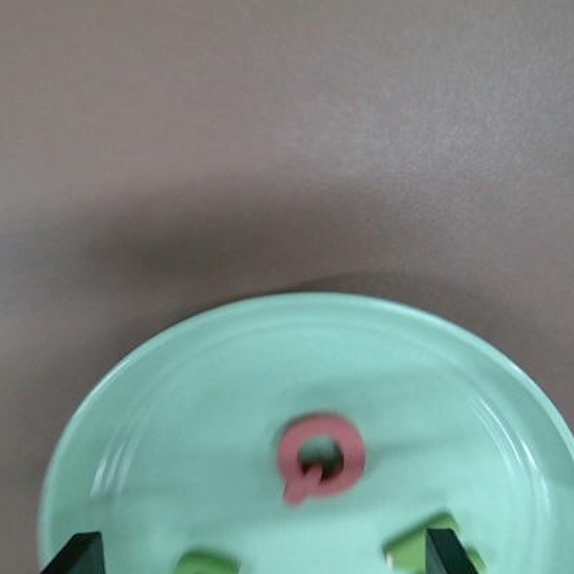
Operator: What offset, measured in the gripper's frame, separates the fingertips from the mint green plate at (130, 423)?
[A] 5.2 centimeters right, 2.4 centimeters down, 4.2 centimeters forward
[B] 5.2 centimeters left, 2.4 centimeters down, 4.2 centimeters forward
[C] 5.2 centimeters right, 2.4 centimeters up, 4.2 centimeters forward
[D] 5.2 centimeters left, 2.4 centimeters up, 4.2 centimeters forward
Robot: D
